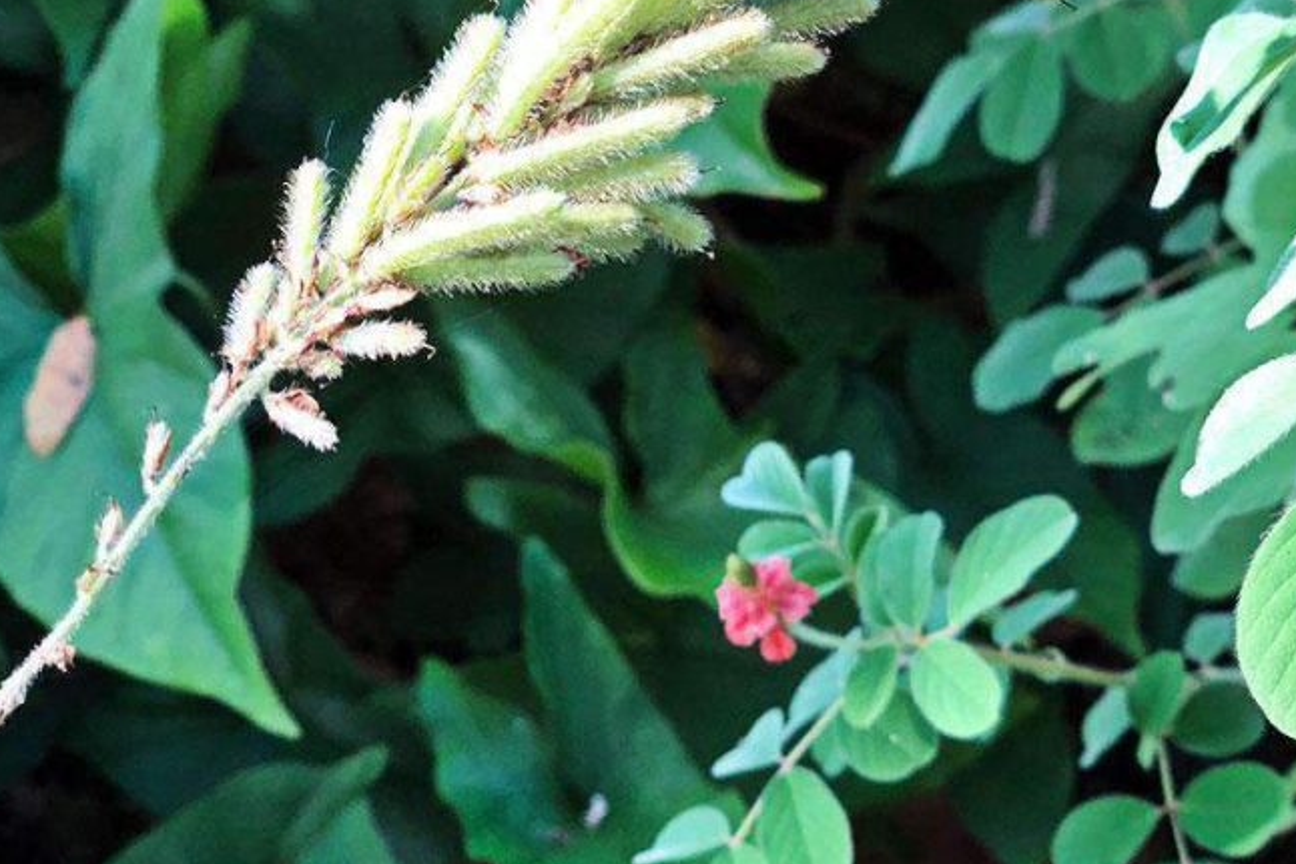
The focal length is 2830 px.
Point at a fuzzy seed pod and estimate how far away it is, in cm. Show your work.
Position in the image: (586, 143)
Edge pixels: (470, 179), (715, 105)
Size in the image = sqrt((715 - 470)^2 + (179 - 105)^2) = 256 px
Actual size: about 1.8 cm
Depth = focal length * actual size / size in the image = 2830 * 1.8 / 256 = 19.9 cm
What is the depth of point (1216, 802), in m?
0.32
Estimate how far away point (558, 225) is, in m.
0.20
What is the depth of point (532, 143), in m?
0.20
